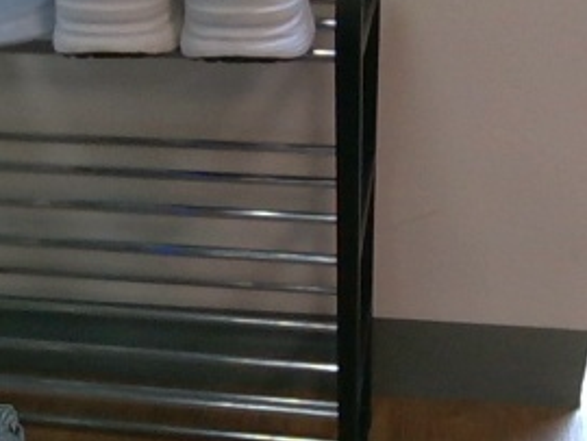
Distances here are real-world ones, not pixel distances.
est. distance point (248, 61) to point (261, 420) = 0.523 m.
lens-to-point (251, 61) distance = 0.583 m.
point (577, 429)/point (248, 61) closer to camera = Point (248, 61).
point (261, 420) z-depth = 0.985 m.
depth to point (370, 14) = 0.655 m.
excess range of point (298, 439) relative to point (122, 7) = 0.356 m.
